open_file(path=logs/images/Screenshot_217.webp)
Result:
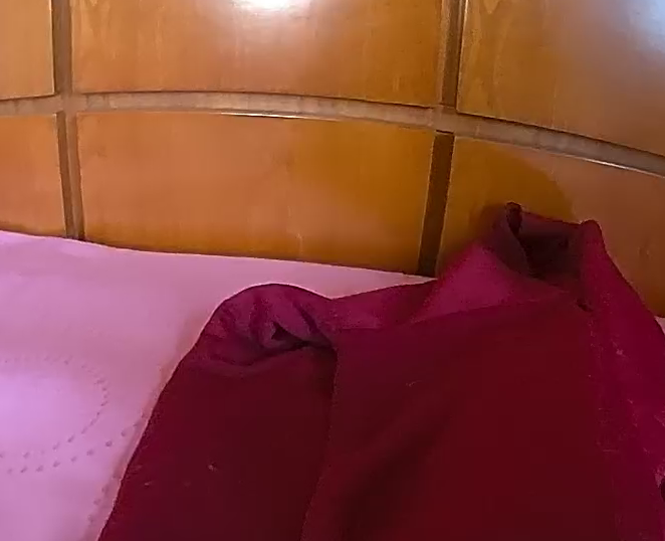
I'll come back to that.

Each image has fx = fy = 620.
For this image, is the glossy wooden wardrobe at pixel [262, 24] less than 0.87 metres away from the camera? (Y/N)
Y

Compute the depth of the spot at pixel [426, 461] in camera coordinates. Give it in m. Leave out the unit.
0.269

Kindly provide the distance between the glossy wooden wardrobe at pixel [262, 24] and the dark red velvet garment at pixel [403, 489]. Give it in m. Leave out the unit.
0.524

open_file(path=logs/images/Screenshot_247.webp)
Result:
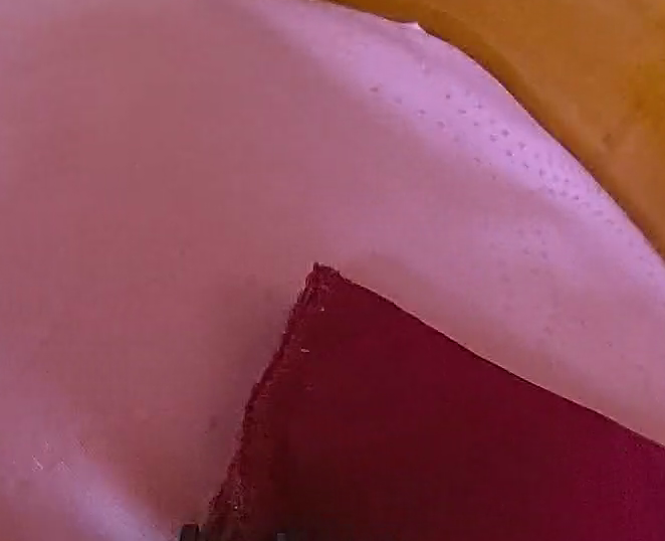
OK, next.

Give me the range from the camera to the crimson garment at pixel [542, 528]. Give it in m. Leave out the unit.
0.152

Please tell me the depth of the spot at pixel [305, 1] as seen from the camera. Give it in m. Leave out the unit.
0.326

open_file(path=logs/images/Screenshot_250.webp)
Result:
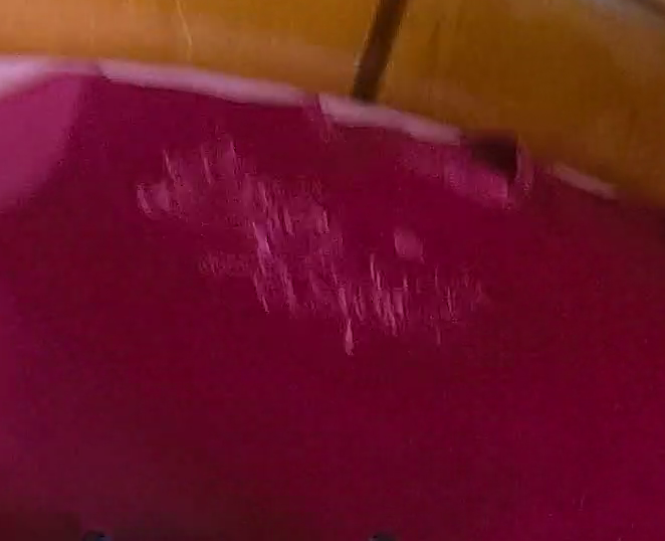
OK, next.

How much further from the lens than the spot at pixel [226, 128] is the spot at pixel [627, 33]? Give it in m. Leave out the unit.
0.178

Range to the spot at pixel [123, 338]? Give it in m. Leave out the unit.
0.161

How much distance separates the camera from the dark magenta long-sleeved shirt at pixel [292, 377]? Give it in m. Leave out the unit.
0.169

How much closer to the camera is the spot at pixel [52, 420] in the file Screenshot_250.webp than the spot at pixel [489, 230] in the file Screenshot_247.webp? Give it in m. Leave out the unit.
0.099

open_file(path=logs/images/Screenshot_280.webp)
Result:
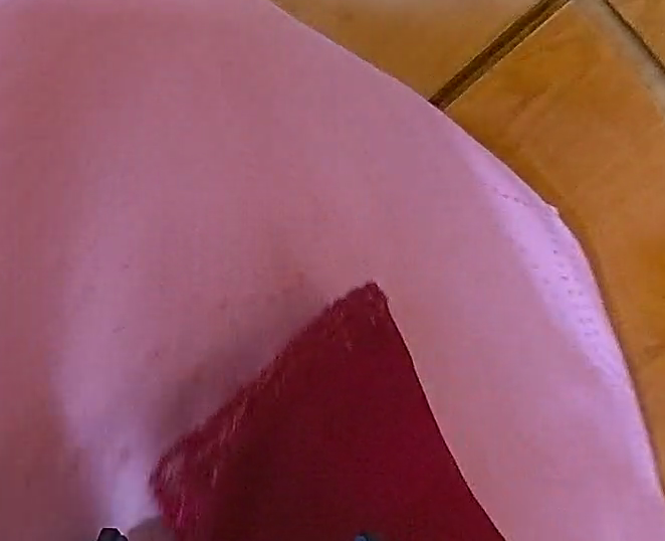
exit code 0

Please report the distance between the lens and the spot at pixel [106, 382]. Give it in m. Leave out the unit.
0.120

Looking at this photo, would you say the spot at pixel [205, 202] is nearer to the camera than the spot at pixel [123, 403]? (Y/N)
N

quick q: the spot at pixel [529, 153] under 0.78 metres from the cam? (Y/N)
Y

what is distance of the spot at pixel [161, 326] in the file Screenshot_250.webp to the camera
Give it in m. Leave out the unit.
0.168

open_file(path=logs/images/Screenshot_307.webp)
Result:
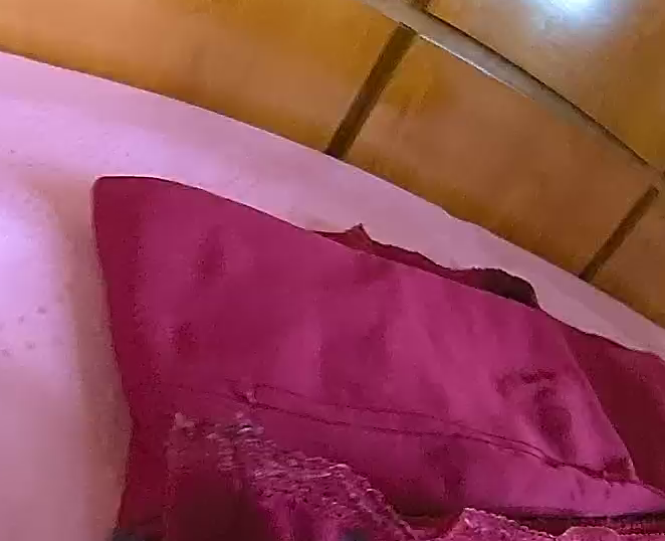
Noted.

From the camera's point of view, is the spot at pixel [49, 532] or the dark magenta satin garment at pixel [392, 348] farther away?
dark magenta satin garment at pixel [392, 348]

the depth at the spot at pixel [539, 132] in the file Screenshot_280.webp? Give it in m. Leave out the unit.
0.440

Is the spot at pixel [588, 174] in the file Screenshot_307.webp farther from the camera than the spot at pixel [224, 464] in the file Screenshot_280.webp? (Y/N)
Y

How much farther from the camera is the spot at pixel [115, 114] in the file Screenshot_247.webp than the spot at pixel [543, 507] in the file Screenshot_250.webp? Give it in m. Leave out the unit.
0.034

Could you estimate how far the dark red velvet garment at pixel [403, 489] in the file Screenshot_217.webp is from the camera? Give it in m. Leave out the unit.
0.258

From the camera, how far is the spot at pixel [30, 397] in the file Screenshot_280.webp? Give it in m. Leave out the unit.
0.109

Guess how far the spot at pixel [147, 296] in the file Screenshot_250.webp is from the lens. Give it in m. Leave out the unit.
0.177

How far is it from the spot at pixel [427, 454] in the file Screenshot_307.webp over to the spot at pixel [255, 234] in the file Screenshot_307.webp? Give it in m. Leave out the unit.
0.114

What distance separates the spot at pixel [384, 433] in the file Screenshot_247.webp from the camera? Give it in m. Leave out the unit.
0.151

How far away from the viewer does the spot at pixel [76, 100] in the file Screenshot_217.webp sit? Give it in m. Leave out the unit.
0.656

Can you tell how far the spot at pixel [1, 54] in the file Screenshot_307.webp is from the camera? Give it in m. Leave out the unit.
0.419

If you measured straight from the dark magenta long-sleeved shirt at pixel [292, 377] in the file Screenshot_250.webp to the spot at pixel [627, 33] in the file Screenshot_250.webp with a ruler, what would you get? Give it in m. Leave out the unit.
0.456

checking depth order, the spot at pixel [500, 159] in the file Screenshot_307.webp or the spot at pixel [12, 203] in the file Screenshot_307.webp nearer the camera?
spot at pixel [12, 203] in the file Screenshot_307.webp

